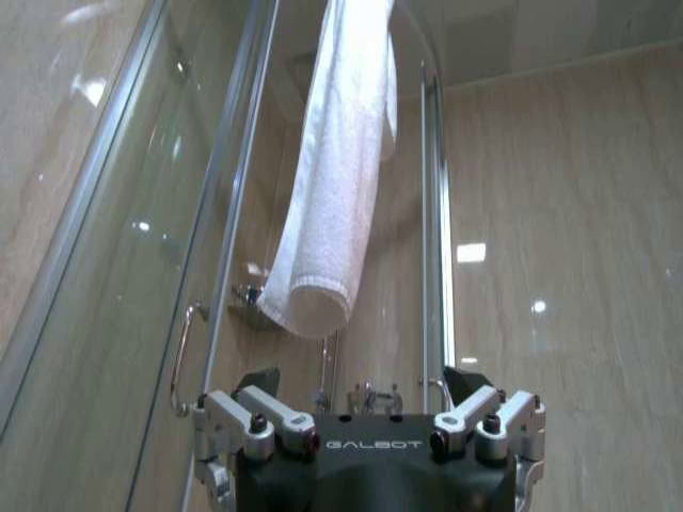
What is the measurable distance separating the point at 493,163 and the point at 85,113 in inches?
58.90

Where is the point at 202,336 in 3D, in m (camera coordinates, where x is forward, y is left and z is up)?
(0.627, 0.259, -0.101)

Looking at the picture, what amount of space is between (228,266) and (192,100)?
0.75 m

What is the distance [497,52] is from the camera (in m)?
1.63

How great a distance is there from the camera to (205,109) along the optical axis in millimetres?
1280

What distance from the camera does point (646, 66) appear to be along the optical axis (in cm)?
153.2

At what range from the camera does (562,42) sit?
5.157ft

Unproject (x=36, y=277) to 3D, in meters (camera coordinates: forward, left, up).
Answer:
(0.762, 0.683, -0.026)

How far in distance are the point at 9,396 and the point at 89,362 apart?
0.15 metres

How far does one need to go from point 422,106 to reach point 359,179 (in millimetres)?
691

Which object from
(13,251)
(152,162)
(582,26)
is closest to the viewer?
(13,251)

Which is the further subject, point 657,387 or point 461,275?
point 461,275

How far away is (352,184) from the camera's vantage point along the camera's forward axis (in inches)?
23.71

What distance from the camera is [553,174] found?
1.46 metres

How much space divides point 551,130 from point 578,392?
2.890 ft

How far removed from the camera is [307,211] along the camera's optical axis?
0.60 meters

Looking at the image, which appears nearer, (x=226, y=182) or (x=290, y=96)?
(x=226, y=182)

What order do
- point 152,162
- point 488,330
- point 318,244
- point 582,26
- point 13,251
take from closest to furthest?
point 318,244 < point 13,251 < point 152,162 < point 488,330 < point 582,26

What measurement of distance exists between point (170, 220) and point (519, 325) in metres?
1.23

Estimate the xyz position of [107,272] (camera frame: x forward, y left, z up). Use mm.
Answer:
(883, 610, -20)

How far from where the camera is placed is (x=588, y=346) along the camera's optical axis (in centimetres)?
117.0

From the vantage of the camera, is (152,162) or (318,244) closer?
(318,244)

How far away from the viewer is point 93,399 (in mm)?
802
